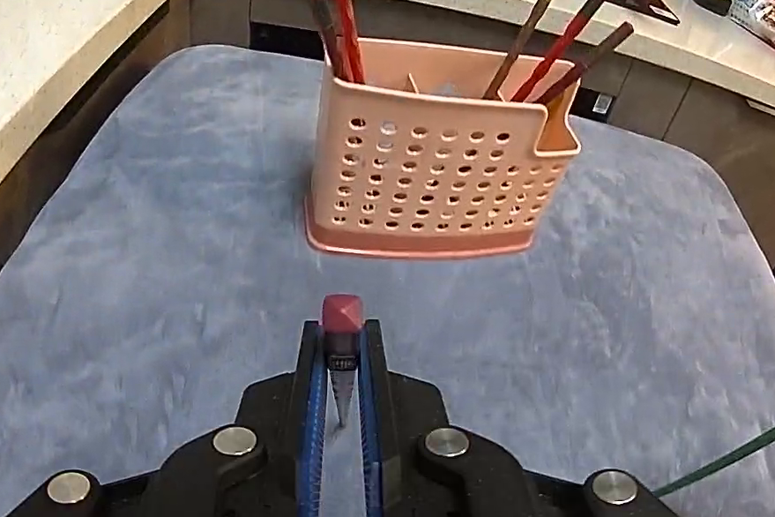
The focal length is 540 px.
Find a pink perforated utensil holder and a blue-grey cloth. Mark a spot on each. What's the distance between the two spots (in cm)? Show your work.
Pink perforated utensil holder: at (439, 173), depth ≈ 35.6 cm
Blue-grey cloth: at (636, 340), depth ≈ 37.7 cm
Gap across the image ≈ 21.4 cm
Depth gap = 37.7 − 35.6 = 2.1 cm
Total distance = √(gap across the image² + depth gap²) = √(21.4² + 2.1²) = 21.5 cm
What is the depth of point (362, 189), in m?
0.366
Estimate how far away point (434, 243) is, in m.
0.408
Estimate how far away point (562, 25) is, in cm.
71.7
